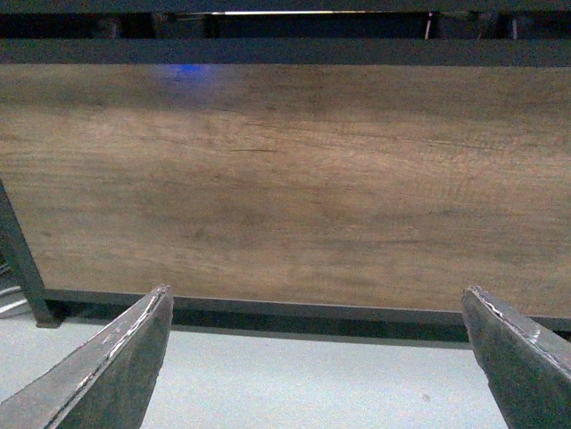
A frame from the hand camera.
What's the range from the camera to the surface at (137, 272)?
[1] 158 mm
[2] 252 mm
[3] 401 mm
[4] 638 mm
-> [4]
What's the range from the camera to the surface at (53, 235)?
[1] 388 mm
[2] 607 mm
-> [2]
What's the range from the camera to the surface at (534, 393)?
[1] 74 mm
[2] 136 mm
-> [1]
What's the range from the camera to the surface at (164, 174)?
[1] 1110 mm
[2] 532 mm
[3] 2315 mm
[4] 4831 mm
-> [2]
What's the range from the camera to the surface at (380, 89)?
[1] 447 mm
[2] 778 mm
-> [1]
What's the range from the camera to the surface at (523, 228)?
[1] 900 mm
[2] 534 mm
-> [2]
